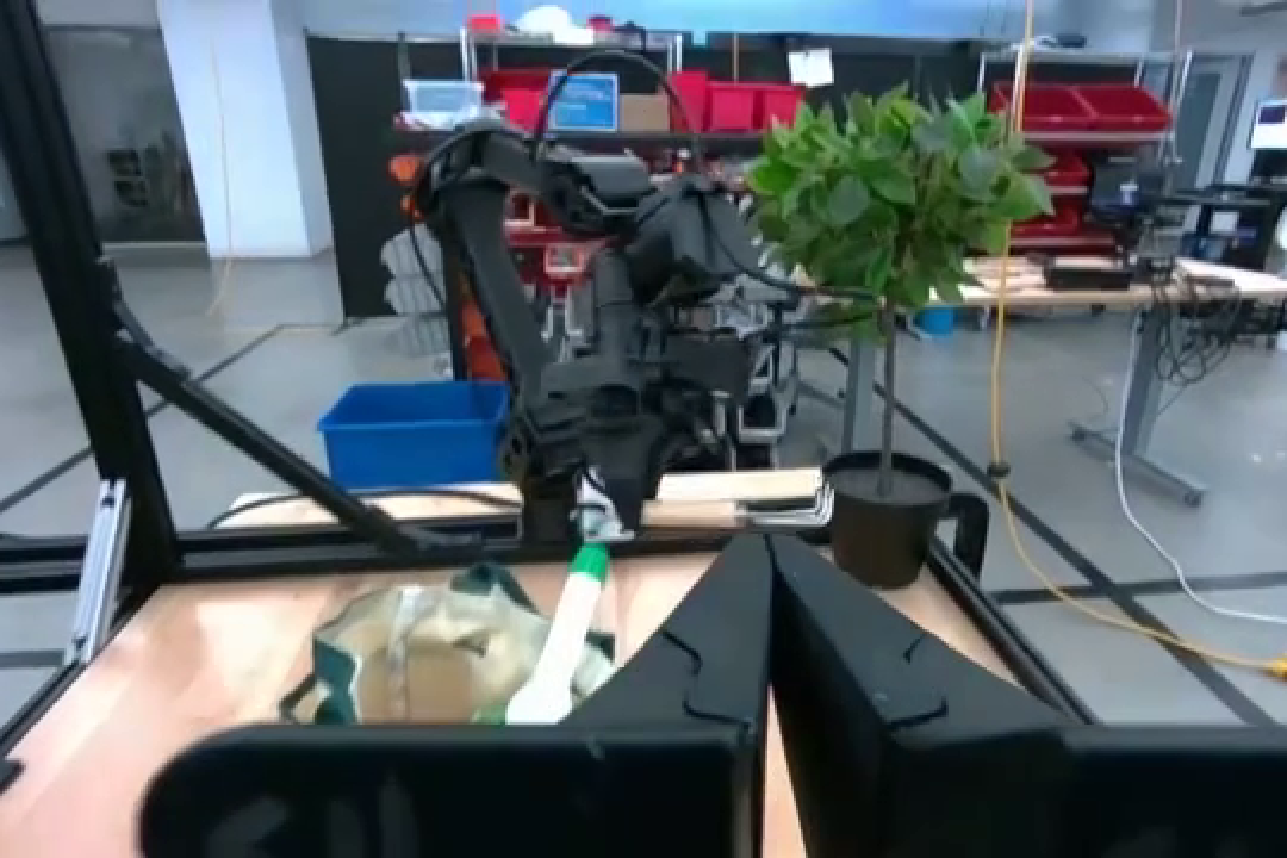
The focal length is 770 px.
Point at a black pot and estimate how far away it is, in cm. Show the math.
Location: (880, 523)
Edge pixels: (901, 454), (915, 579)
Size in pixels = √((915 - 901)² + (579 - 454)²) = 126 px
Physical size ≈ 12.1 cm
Distance from the camera = focal length × physical size / size in pixels = 770 × 12.1 / 126 = 73.9 cm
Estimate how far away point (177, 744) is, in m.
0.528
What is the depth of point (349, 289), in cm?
471.3
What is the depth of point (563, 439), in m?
0.685
